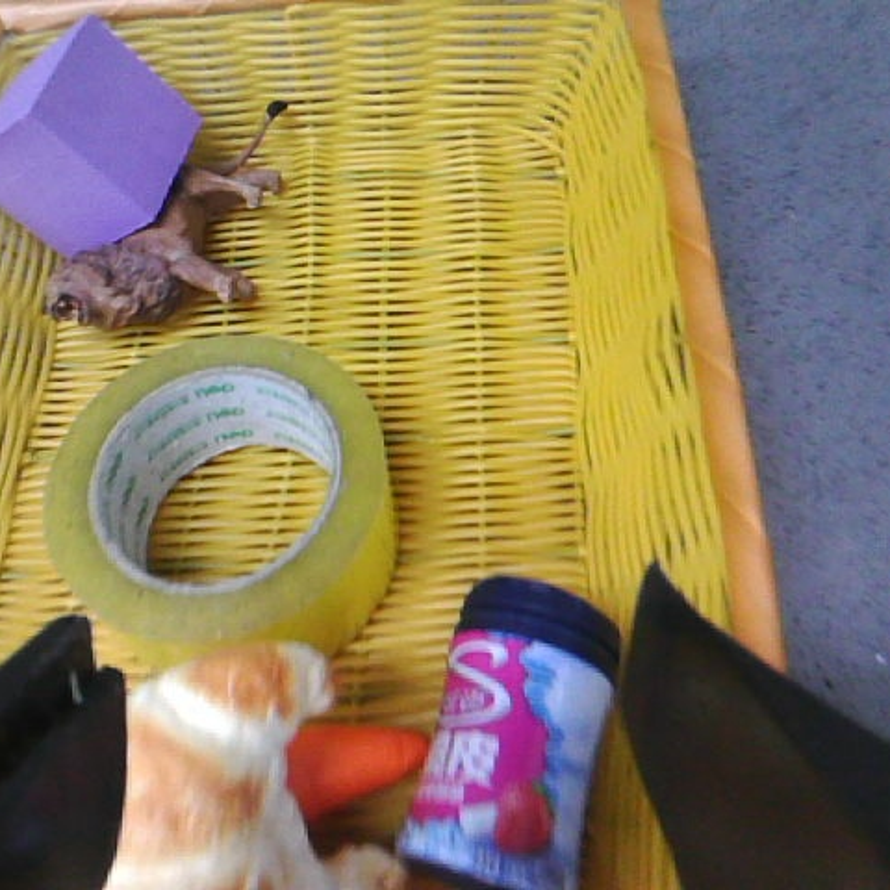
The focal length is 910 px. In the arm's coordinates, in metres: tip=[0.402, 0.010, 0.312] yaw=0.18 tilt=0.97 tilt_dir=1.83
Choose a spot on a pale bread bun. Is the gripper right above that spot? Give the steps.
Pale bread bun: at (214, 761)
Going straight down, the gripper lands at: (439, 867)
Offset right in the image ≈ -0.049 m
Offset up in the image ≈ 0.018 m
Image right, in the arm's axes = (cos(yaw), sin(yaw)) = (cos(0.18), sin(0.18)) = (0.984, 0.179)
Image up, in the arm's axes = (-sin(yaw), cos(yaw)) = (-0.179, 0.984)
Move = offset right · image right + offset up · image up = -0.049 · (0.984, 0.179) + 0.018 · (-0.179, 0.984) = (-0.051, 0.009) m
Target = tip + move = (0.402, 0.010) + (-0.051, 0.009) = (0.351, 0.019) m
Distance to move = √((-0.051)² + 0.009²) = 0.052 m
Lined up (within 0.02 m)? 0.052 ≥ 0.02, so no
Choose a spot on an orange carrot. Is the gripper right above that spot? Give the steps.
Orange carrot: at (356, 761)
Going straight down, the gripper lands at: (439, 867)
Offset right in the image ≈ -0.023 m
Offset up in the image ≈ 0.032 m
Image right, in the arm's axes = (cos(yaw), sin(yaw)) = (cos(0.18), sin(0.18)) = (0.984, 0.179)
Image up, in the arm's axes = (-sin(yaw), cos(yaw)) = (-0.179, 0.984)
Move = offset right · image right + offset up · image up = -0.023 · (0.984, 0.179) + 0.032 · (-0.179, 0.984) = (-0.028, 0.027) m
Target = tip + move = (0.402, 0.010) + (-0.028, 0.027) = (0.374, 0.037) m
Distance to move = √((-0.028)² + 0.027²) = 0.039 m
Lined up (within 0.02 m)? 0.039 ≥ 0.02, so no
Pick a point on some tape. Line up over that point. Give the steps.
Tape: at (225, 492)
Going straight down, the gripper lands at: (439, 867)
Offset right in the image ≈ -0.074 m
Offset up in the image ≈ 0.136 m
Image right, in the arm's axes = (cos(yaw), sin(yaw)) = (cos(0.18), sin(0.18)) = (0.984, 0.179)
Image up, in the arm's axes = (-sin(yaw), cos(yaw)) = (-0.179, 0.984)
Move = offset right · image right + offset up · image up = -0.074 · (0.984, 0.179) + 0.136 · (-0.179, 0.984) = (-0.097, 0.121) m
Target = tip + move = (0.402, 0.010) + (-0.097, 0.121) = (0.305, 0.131) m
Distance to move = √((-0.097)² + 0.121²) = 0.155 m
Lined up to begin with (within 0.02 m)? 0.155 ≥ 0.02, so no
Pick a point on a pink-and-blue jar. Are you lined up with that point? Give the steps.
Pink-and-blue jar: at (521, 742)
Going straight down, the gripper lands at: (439, 867)
Offset right in the image ≈ 0.023 m
Offset up in the image ≈ 0.028 m
Image right, in the arm's axes = (cos(yaw), sin(yaw)) = (cos(0.18), sin(0.18)) = (0.984, 0.179)
Image up, in the arm's axes = (-sin(yaw), cos(yaw)) = (-0.179, 0.984)
Move = offset right · image right + offset up · image up = 0.023 · (0.984, 0.179) + 0.028 · (-0.179, 0.984) = (0.018, 0.032) m
Target = tip + move = (0.402, 0.010) + (0.018, 0.032) = (0.420, 0.042) m
Distance to move = √(0.018² + 0.032²) = 0.037 m
Lined up (within 0.02 m)? 0.037 ≥ 0.02, so no
